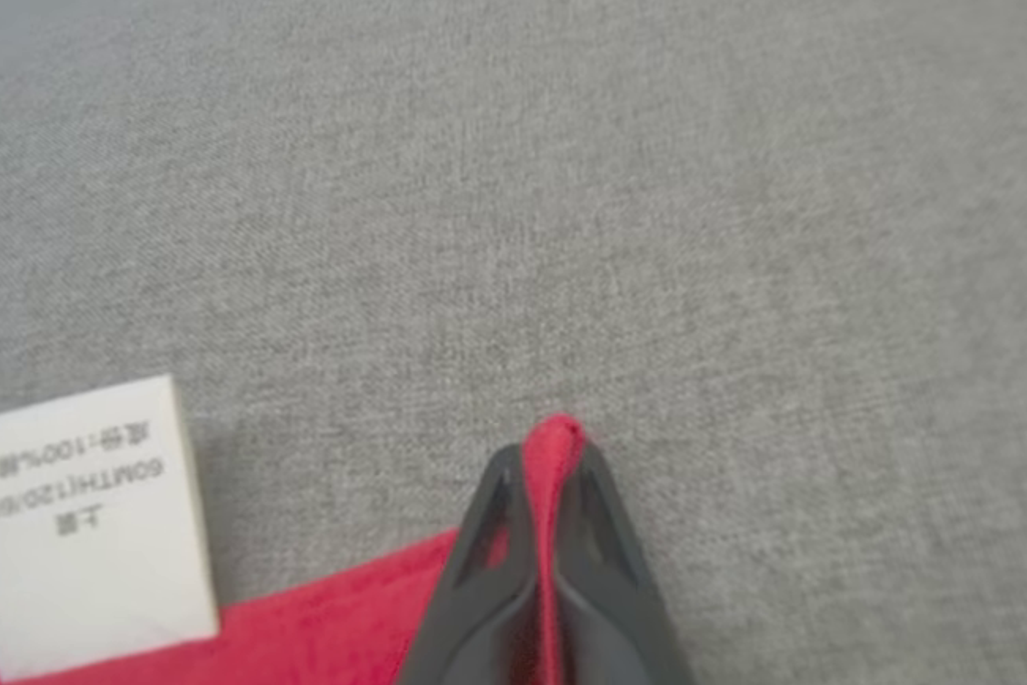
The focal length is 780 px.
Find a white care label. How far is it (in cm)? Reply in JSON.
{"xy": [82, 482], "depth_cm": 9.6}
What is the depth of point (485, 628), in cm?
7.0
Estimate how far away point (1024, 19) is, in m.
0.122
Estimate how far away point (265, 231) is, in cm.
13.4
